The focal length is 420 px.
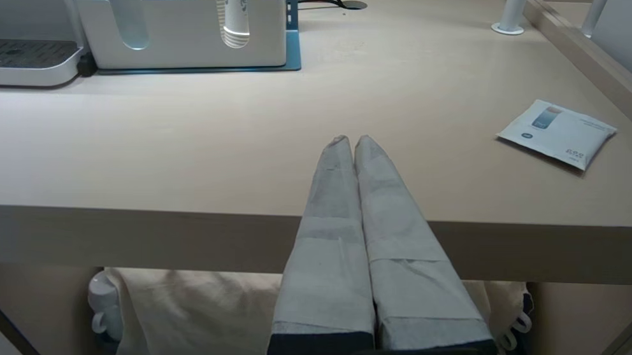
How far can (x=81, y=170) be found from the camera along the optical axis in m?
0.437

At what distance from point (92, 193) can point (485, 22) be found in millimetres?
737

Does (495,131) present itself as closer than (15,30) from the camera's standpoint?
Yes

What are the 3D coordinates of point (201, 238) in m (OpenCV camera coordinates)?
(-0.115, 0.061, 0.415)

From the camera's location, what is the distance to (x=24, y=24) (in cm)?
61.2

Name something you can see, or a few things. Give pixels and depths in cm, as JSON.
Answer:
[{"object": "white organiser", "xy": [183, 35], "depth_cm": 57.6}]

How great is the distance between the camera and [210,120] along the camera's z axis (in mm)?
513

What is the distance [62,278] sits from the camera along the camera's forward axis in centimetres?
65.1

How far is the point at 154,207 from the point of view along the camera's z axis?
39.5 cm

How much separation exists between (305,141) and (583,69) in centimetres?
46.4

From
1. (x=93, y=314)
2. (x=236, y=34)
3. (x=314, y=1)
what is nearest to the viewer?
(x=236, y=34)

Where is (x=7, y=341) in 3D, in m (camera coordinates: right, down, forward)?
(-0.422, 0.224, 0.566)

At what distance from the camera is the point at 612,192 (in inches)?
16.60

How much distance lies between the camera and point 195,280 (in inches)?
28.07

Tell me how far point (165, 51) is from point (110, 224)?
0.292 metres

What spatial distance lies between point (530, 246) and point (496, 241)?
3.6 cm

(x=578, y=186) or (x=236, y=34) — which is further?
(x=236, y=34)

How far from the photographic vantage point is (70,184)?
1.374 ft
